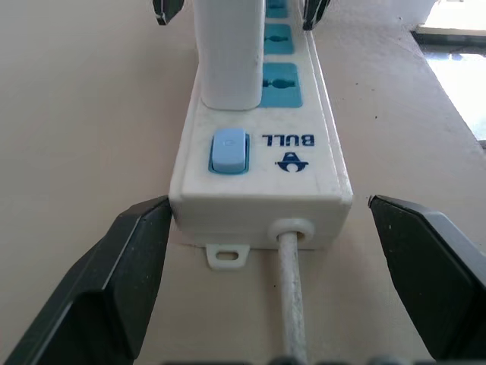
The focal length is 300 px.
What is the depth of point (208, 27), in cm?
9.0
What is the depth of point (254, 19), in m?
0.09
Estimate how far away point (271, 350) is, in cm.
9.2
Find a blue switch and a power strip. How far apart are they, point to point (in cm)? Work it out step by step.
Blue switch: at (230, 144), depth: about 9.4 cm
Power strip: at (292, 186), depth: about 8.8 cm
Offset in the image plane: about 2.3 cm
Depth offset = 9.4 - 8.8 = 0.6 cm
Total distance = sqrt(offset in the image plane^2 + depth offset^2) = sqrt(2.3^2 + 0.6^2) = 2.4 cm
